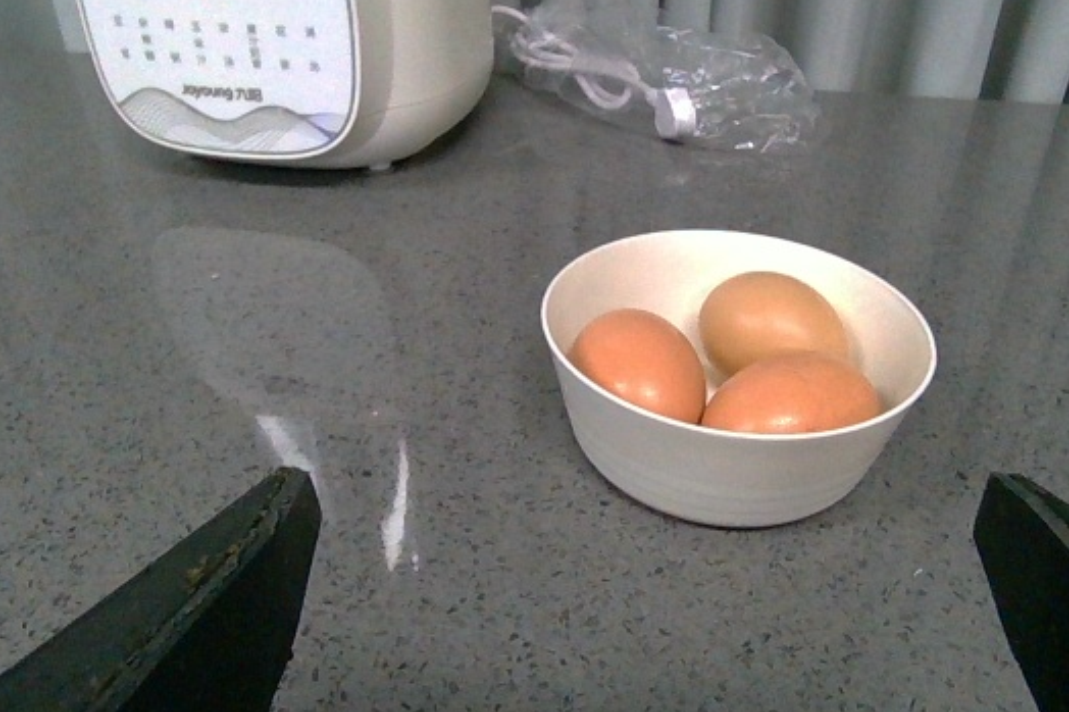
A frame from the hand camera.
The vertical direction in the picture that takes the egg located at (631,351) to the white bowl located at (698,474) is down.
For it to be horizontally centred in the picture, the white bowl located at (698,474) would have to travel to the left.
